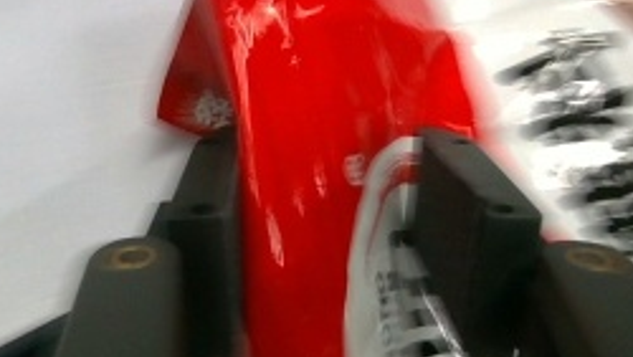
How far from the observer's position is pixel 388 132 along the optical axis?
9.5cm

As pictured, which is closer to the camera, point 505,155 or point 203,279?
point 203,279

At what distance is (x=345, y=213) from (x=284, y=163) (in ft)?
0.042

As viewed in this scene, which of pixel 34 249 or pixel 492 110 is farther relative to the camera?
pixel 492 110

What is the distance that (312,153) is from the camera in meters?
0.088

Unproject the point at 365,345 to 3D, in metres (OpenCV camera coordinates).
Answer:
(0.008, 0.027, 0.088)

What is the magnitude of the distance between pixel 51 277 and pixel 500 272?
80 mm

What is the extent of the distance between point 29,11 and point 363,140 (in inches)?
3.13

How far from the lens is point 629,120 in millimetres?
126

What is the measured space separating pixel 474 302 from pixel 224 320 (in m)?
0.036

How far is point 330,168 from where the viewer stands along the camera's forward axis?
89mm

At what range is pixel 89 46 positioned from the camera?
0.383 ft

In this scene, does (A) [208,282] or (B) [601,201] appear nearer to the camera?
(A) [208,282]

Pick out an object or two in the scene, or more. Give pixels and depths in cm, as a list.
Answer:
- bag (631, 122): 12.6 cm

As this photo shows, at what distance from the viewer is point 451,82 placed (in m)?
0.117

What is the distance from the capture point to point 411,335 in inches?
3.78

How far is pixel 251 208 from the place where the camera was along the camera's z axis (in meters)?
0.084

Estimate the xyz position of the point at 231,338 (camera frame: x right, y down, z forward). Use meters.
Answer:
(-0.012, 0.023, 0.079)
